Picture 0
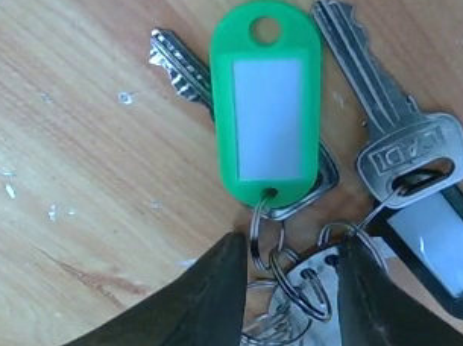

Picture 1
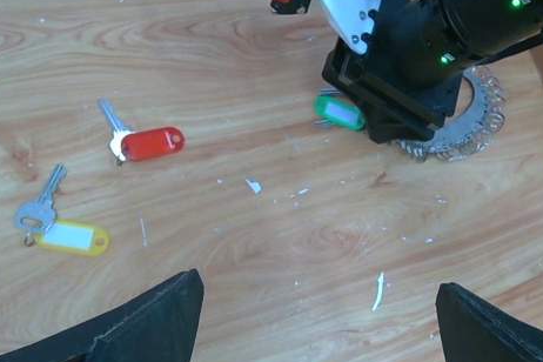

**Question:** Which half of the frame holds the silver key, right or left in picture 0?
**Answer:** right

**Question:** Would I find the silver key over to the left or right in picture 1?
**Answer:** left

